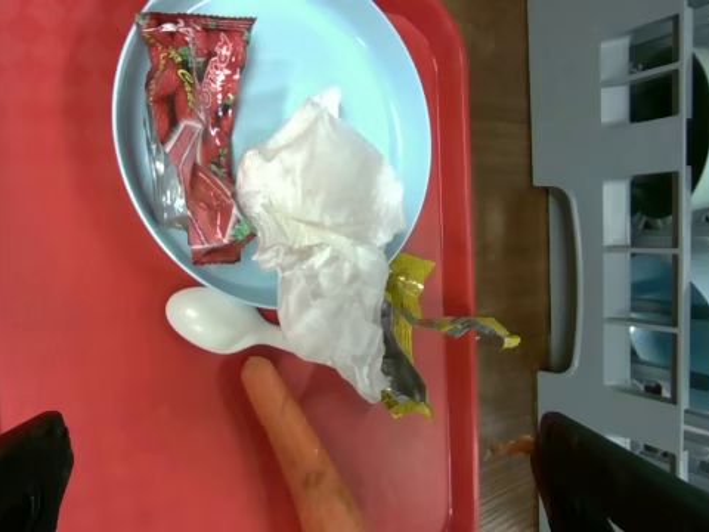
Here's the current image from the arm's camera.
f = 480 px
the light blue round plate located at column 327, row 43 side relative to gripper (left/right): Right.
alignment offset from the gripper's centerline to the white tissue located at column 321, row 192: Right 0.8 cm, up 0.3 cm.
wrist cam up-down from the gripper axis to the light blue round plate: Up 6.7 cm.
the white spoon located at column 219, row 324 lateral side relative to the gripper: Left.
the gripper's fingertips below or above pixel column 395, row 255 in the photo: Below.
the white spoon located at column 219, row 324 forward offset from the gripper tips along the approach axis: 14.1 cm.
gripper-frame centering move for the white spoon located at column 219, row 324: Left 4.5 cm, down 6.5 cm.
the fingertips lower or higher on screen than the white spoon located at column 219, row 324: Lower.
